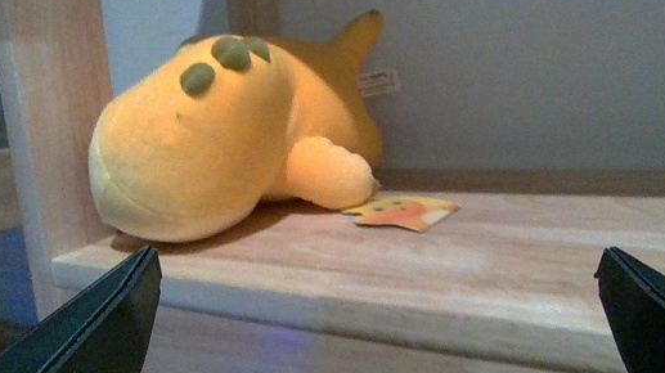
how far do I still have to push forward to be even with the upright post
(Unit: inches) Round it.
8 in

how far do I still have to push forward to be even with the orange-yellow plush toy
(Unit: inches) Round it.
7 in

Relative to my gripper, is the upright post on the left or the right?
left

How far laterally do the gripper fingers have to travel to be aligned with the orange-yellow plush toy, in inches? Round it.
3 in left

